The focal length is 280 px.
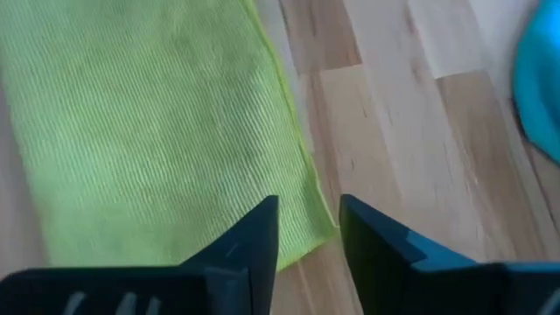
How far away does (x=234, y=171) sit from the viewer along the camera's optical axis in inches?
6.51

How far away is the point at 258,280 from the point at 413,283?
1.33 inches

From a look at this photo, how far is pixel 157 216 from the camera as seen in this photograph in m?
0.158

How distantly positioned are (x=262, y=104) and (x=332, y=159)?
0.055 m

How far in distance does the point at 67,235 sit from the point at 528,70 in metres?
0.293

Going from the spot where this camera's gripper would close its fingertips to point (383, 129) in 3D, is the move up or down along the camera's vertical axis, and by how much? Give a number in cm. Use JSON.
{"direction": "up", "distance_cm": 3.6}

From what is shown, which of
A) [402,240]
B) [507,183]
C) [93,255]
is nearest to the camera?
[402,240]

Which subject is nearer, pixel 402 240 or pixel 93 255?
pixel 402 240

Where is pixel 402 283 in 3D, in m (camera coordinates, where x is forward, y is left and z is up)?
(0.061, -0.026, -0.027)

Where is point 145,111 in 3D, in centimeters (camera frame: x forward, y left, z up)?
(16.9, 8.2, 2.8)

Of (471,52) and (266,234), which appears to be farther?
(471,52)

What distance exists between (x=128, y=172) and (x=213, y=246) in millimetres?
121

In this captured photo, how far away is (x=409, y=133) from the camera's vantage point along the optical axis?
6.96 inches

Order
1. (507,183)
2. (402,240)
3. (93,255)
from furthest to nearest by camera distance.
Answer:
(507,183) → (93,255) → (402,240)

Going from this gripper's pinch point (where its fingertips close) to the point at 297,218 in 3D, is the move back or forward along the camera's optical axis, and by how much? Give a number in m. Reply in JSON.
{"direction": "forward", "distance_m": 0.053}

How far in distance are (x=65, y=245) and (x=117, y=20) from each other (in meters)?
0.139

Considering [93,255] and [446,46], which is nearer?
[93,255]

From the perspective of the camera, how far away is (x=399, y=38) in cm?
19.0

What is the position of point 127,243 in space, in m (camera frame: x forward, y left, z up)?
(0.154, 0.085, -0.047)

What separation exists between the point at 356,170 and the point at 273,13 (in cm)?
11.6

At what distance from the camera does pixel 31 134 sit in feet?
0.534

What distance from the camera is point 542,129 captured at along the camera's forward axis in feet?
0.570

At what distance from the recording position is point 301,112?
6.89 inches

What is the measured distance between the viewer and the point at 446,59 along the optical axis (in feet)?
0.619

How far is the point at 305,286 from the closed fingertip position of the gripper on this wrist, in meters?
0.070

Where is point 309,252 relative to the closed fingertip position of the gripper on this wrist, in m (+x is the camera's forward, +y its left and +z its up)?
(0.050, -0.004, -0.034)

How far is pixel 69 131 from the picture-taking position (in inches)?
6.46
